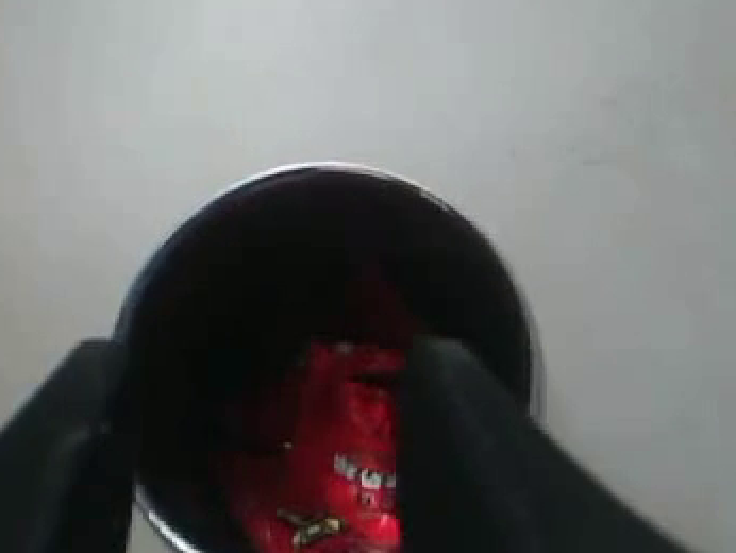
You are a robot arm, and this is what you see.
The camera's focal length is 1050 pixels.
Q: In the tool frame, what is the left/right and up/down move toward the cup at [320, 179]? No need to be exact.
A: 1 cm to the right and 0 cm up
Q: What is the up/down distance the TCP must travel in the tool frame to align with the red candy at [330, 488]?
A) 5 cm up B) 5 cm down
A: B)
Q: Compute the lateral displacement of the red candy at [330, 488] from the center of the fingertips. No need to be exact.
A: 1 cm to the right
